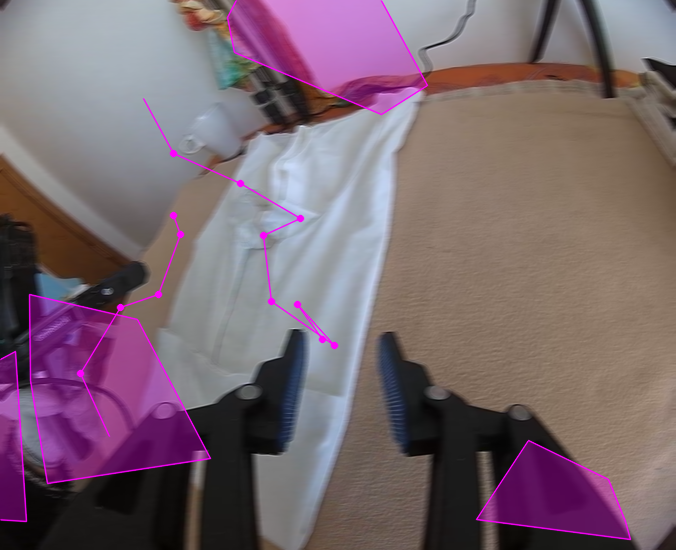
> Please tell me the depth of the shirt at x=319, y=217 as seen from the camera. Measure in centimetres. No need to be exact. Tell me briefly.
About 22 cm.
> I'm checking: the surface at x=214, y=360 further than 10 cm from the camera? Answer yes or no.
yes
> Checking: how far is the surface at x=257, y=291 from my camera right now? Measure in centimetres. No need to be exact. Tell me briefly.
Somewhere near 22 cm.
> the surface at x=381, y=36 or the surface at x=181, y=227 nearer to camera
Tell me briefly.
I'd say the surface at x=381, y=36.
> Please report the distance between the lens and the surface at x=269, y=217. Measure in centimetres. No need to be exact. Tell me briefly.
Its depth is about 23 cm.
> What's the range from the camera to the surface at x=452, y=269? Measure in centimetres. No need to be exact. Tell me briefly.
Approximately 16 cm.
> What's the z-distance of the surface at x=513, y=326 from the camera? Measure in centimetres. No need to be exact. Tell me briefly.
It's 12 cm away.
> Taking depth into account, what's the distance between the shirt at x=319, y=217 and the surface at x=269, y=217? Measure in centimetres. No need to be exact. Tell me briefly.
It's about 4 cm.
